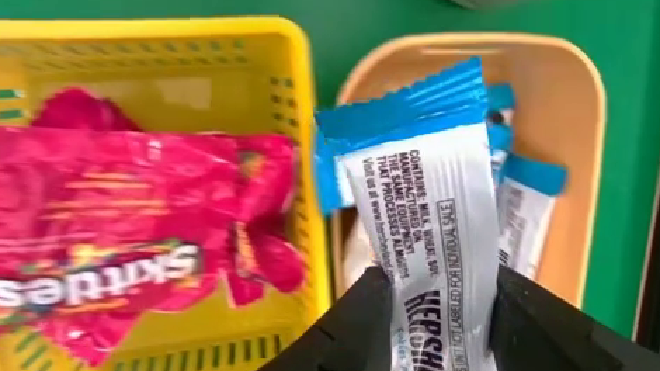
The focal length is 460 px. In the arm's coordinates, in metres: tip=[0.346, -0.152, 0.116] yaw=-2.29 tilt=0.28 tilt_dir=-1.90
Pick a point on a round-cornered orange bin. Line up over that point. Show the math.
Round-cornered orange bin: pixel (537, 62)
Going straight down, the gripper lands at: (435, 295)
Error right in the image ~ 0.068 m
Error up in the image ~ 0.060 m
Image right, in the arm's axes = (cos(yaw), sin(yaw)) = (cos(-2.29), sin(-2.29)) = (-0.659, -0.752)
Image up, in the arm's axes = (-sin(yaw), cos(yaw)) = (0.752, -0.659)
Move = error right * image right + error up * image up = 0.068 * (-0.659, -0.752) + 0.060 * (0.752, -0.659) = (0.000, -0.091) m
Target = tip + move = (0.346, -0.152) + (0.000, -0.091) = (0.346, -0.243) m
Distance to move = sqrt(0.000**2 + (-0.091)**2) = 0.091 m
Lined up before the move (within 0.02 m)? 0.091 >= 0.02, so no
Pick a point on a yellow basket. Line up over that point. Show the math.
Yellow basket: pixel (200, 75)
Going straight down, the gripper lands at: (435, 295)
Error right in the image ~ -0.061 m
Error up in the image ~ 0.056 m
Image right, in the arm's axes = (cos(yaw), sin(yaw)) = (cos(-2.29), sin(-2.29)) = (-0.659, -0.752)
Image up, in the arm's axes = (-sin(yaw), cos(yaw)) = (0.752, -0.659)
Move = error right * image right + error up * image up = -0.061 * (-0.659, -0.752) + 0.056 * (0.752, -0.659) = (0.082, 0.009) m
Target = tip + move = (0.346, -0.152) + (0.082, 0.009) = (0.428, -0.143) m
Distance to move = sqrt(0.082**2 + 0.009**2) = 0.082 m
Lined up before the move (within 0.02 m)? 0.082 >= 0.02, so no
